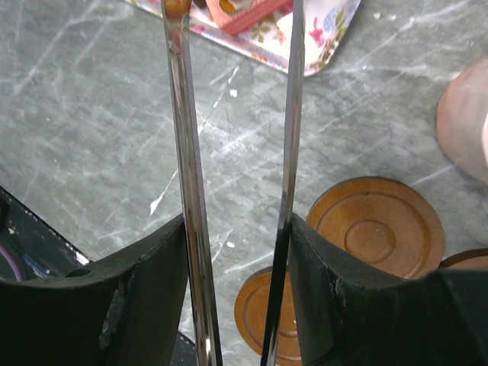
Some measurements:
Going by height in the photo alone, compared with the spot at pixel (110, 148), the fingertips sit lower.
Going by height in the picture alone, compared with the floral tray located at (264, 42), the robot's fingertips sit lower.
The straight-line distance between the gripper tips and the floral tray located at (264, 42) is 0.156 m.
